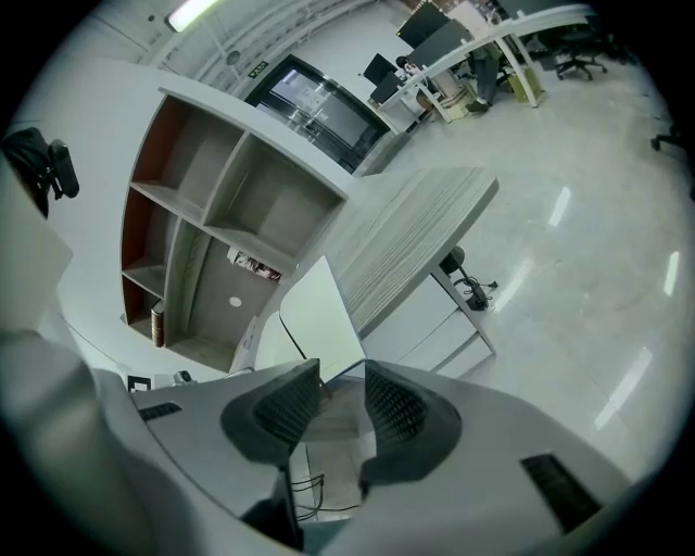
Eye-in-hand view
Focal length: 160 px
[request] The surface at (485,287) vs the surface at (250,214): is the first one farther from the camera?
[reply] Yep
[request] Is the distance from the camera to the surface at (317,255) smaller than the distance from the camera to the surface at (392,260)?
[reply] Nope
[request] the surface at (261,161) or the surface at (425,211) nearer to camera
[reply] The surface at (425,211)
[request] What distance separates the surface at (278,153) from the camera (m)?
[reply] Roughly 0.372 metres
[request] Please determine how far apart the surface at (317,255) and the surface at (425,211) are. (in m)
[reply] Roughly 0.234 metres
